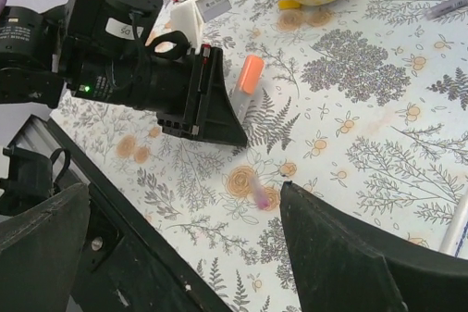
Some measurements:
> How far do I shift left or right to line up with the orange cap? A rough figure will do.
Right by 76 millimetres.
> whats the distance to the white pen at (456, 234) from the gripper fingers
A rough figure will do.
Roughly 263 millimetres.
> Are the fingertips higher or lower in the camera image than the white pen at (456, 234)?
Higher.
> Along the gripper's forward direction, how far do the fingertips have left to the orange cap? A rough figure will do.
Roughly 260 millimetres.
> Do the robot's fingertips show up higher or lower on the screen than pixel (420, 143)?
Lower.
